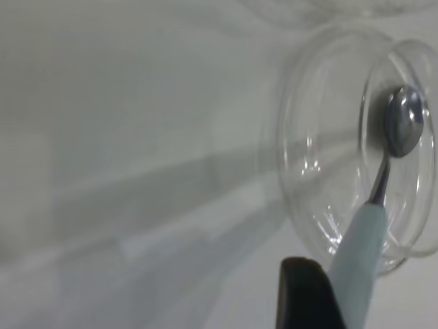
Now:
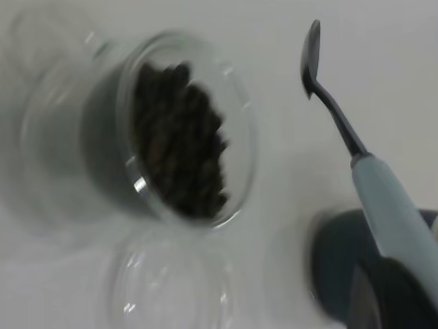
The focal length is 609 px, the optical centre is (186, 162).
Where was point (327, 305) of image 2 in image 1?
out of view
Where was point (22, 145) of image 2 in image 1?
out of view
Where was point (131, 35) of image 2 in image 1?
out of view
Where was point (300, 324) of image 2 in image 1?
out of view
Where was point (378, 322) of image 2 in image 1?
on the gripper
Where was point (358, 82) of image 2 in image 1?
out of view
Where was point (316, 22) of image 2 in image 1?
out of view
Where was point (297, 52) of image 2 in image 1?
out of view
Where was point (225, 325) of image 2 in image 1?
out of view
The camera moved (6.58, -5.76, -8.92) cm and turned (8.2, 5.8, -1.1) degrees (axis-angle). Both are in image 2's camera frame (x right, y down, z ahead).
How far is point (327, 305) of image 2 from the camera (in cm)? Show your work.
In image 1: out of view, so can't triangulate
Depth by eye ≈ 44.9 cm
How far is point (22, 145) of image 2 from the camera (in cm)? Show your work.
In image 1: out of view, so can't triangulate
Depth by eye ≈ 28.7 cm
